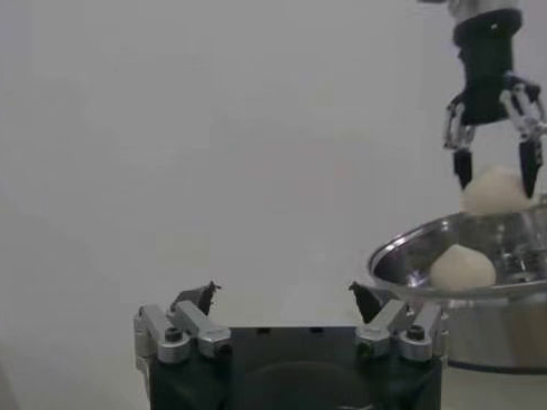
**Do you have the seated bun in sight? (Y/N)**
Y

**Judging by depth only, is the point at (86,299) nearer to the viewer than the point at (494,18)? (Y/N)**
N

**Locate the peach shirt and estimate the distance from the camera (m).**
not in view

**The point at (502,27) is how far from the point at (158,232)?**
about 0.56 m

